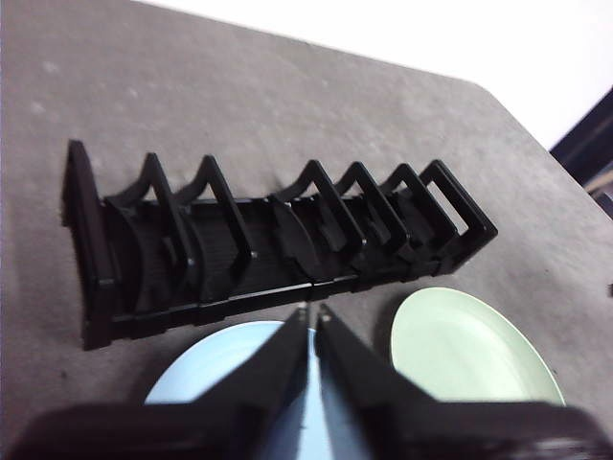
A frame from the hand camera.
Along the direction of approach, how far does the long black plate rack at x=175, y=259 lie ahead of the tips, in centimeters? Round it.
roughly 16 centimeters
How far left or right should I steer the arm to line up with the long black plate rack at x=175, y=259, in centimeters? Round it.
10 centimeters left
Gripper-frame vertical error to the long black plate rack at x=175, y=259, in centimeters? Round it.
5 centimeters down
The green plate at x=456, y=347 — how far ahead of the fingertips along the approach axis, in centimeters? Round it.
roughly 26 centimeters
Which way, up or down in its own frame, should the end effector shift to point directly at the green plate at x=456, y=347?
down
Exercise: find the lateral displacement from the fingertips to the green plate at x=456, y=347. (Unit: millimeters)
144 millimeters right
